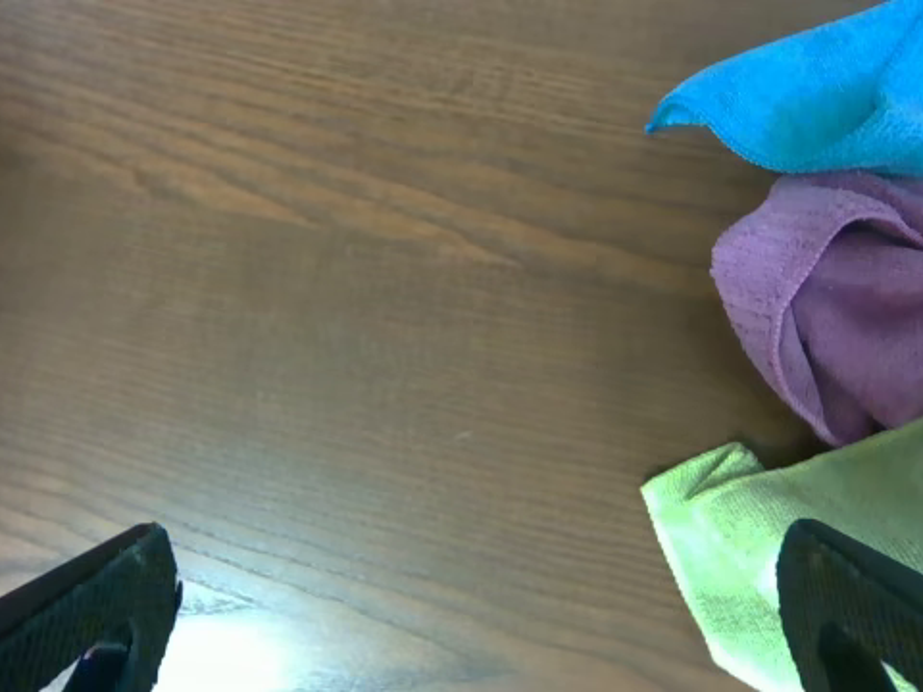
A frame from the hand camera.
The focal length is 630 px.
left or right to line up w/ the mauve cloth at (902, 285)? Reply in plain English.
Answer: In the photo, the mauve cloth at (902, 285) is found to the right of the gripper.
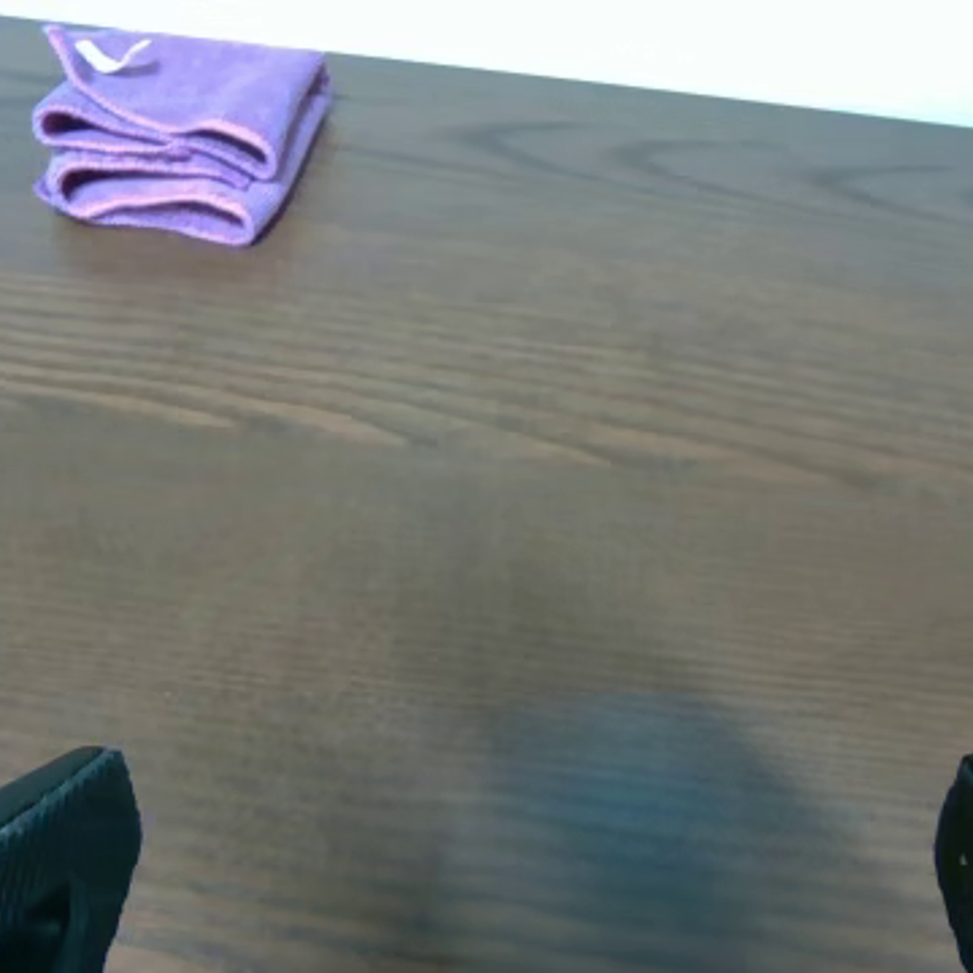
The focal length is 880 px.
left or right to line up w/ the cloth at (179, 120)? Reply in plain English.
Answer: In the photo, the cloth at (179, 120) is found to the left of the gripper.
